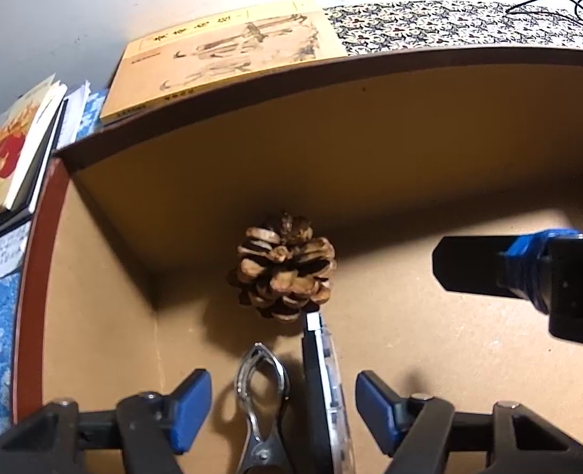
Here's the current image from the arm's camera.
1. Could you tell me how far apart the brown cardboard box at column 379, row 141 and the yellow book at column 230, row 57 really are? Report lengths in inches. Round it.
Roughly 10 inches in a straight line.
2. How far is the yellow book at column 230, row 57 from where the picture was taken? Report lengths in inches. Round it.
Roughly 15 inches from the viewpoint.
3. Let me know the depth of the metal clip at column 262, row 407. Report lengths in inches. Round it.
7 inches from the camera.
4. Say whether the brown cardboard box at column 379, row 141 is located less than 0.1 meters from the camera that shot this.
no
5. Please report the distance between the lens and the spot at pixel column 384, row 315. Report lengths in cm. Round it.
Maybe 20 centimeters.
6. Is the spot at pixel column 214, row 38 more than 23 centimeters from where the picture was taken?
yes
